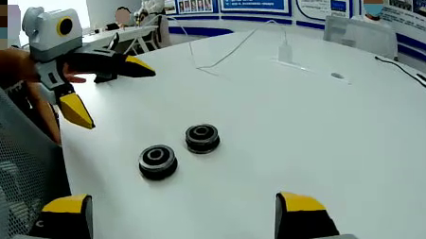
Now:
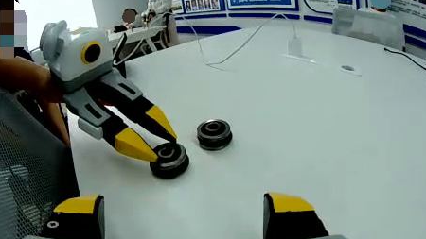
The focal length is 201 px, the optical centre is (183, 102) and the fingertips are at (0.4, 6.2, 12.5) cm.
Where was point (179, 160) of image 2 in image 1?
[168, 163]
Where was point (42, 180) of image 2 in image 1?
[34, 179]
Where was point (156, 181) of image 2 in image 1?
[145, 183]
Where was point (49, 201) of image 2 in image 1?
[38, 201]
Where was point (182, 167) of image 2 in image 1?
[170, 169]
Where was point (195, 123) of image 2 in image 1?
[183, 127]
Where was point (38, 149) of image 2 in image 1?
[29, 148]
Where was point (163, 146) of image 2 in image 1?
[152, 149]
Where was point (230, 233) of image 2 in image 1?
[219, 234]
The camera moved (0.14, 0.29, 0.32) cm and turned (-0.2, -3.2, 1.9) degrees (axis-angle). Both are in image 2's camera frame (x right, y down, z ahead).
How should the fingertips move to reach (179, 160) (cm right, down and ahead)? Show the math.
Match in image 1: (168, 163)
Lens distortion: small
With the camera's turn undone = (168, 163) rotated by (0.2, 3.2, -1.9) degrees = (181, 162)
Parallax in x = 181 − 179 = 2 px, too small to triangulate
Estimated depth ≈ 20.2 cm
Right of the camera ≈ -0.4 cm
Down from the camera ≈ 6.0 cm
From the fingertips = (right, down, depth) − fingertips = (-0.4, 6.0, 20.2) − (0.4, 6.2, 12.5) = (-0.8, -0.2, 7.7) cm
Between the fingers? no
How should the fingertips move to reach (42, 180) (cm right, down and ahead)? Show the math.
Match in image 1: (34, 179)
Lens distortion: too large to triangulate
Estimated depth ≈ 17.5 cm
Right of the camera ≈ -16.2 cm
Down from the camera ≈ 8.9 cm
From the fingertips = (right, down, depth) − fingertips = (-16.2, 8.9, 17.5) − (0.4, 6.2, 12.5) = (-16.6, 2.7, 5.0) cm
Between the fingers? no
